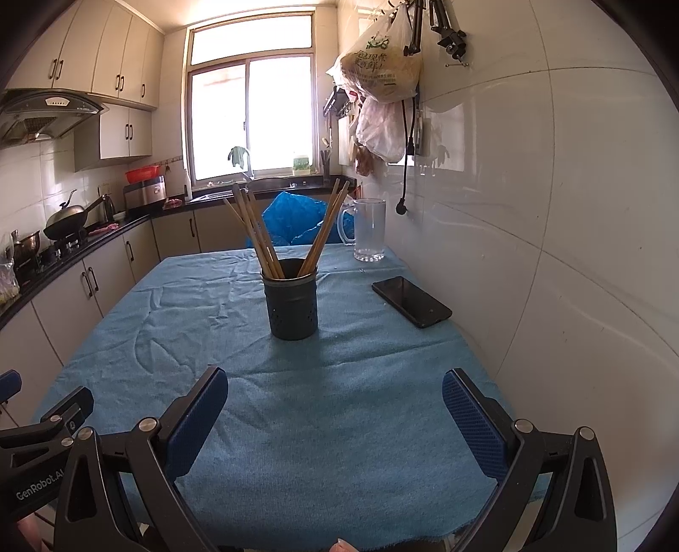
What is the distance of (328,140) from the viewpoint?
177.6 centimetres

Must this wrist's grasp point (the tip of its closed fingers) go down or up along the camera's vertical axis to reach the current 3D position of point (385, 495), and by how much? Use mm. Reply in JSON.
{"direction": "down", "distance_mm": 139}

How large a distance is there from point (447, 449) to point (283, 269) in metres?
0.328

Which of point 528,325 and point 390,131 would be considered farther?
point 390,131

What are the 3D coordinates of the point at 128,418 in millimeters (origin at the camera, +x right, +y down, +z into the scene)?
(-255, 154, 217)

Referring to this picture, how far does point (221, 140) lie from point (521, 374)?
2448 mm

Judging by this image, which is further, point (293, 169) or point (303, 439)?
point (293, 169)

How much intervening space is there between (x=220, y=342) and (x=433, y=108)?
2.416 ft

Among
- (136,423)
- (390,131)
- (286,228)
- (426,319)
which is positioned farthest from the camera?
(286,228)

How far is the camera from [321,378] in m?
0.311

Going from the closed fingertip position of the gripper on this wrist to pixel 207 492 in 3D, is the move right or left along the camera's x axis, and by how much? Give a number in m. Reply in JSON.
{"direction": "left", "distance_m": 0.117}

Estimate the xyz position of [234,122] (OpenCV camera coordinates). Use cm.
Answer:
(-86.1, -146.3, 175.5)

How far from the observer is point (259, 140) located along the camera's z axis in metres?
1.865

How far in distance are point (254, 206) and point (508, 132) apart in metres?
0.452

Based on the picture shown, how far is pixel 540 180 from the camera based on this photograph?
279 mm

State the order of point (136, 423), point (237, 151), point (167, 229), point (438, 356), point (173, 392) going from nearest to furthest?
point (136, 423) → point (173, 392) → point (438, 356) → point (167, 229) → point (237, 151)

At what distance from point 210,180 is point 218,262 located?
177.4 centimetres

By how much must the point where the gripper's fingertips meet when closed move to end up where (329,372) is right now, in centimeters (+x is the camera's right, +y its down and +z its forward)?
(-0.8, 6.2, 19.1)

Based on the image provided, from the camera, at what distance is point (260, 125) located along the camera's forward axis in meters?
1.800

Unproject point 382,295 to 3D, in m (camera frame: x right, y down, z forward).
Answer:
(0.089, 0.002, 0.487)

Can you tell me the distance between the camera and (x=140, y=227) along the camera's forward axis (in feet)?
4.301

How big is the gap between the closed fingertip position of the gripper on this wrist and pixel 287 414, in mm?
170

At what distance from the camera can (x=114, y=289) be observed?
1051 mm

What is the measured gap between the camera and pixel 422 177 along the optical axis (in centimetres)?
68.5

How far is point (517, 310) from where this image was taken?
37.8 cm

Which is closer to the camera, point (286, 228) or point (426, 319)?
point (426, 319)

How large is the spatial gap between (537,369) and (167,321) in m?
0.658
